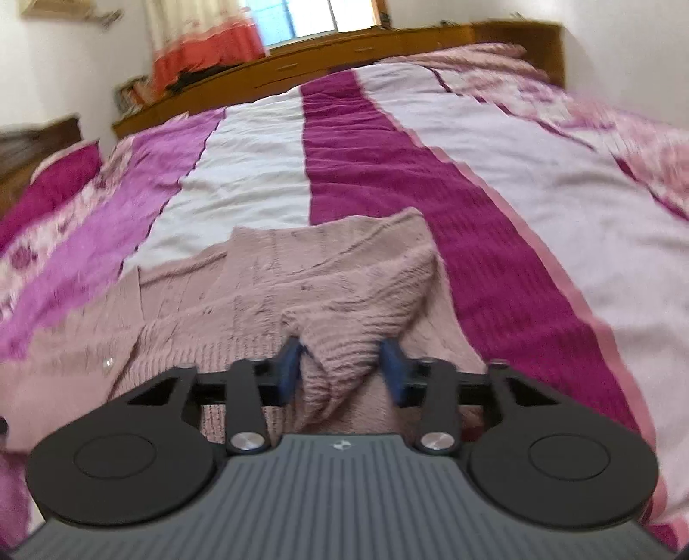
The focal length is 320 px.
what is distance of the spot at pixel [225, 337] to the camera
Measure in millimeters.
Answer: 168 millimetres
depth from camera for the spot at pixel [498, 379]
Measure in millimeters.
Answer: 79 millimetres
I'd like the distance from the camera to the spot at pixel [438, 331]. Measure in millimeters.
Answer: 156 millimetres
whats closer to the camera the spot at pixel [408, 334] or the spot at pixel [344, 118]
Answer: the spot at pixel [408, 334]
